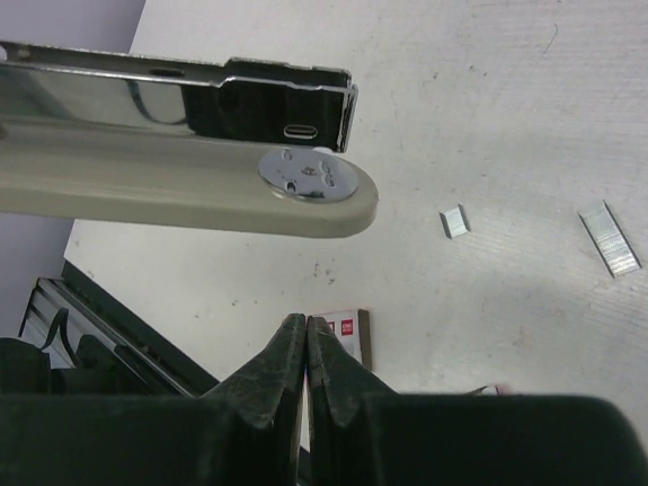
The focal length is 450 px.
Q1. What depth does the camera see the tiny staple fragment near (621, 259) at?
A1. ~0.210m.

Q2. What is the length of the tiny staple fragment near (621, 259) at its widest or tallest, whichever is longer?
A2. ~0.034m.

